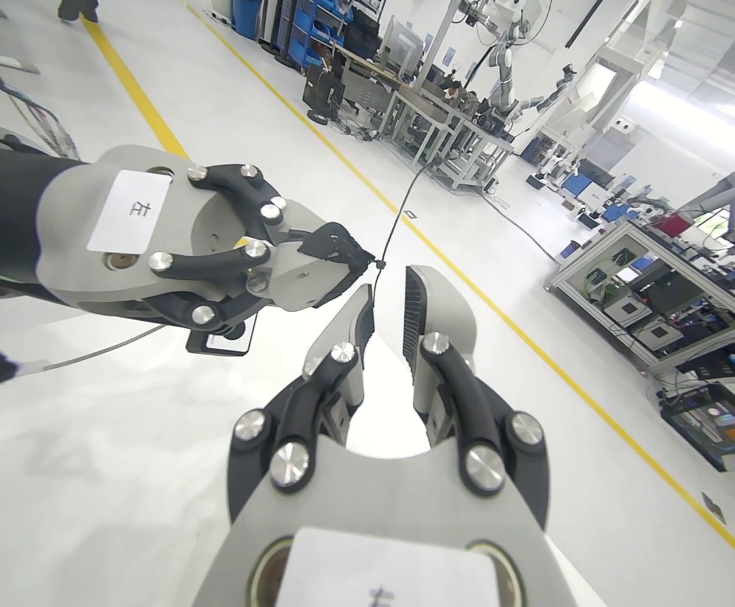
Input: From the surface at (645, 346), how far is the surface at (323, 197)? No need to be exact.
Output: 3337mm.
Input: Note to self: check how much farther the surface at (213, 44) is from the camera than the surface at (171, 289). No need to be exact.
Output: 3150mm.
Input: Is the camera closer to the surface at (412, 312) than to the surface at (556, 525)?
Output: Yes.
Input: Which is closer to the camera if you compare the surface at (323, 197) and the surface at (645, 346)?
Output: The surface at (323, 197).
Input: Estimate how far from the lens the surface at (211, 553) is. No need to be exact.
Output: 228mm.
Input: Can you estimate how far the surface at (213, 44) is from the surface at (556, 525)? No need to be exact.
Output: 5507mm.
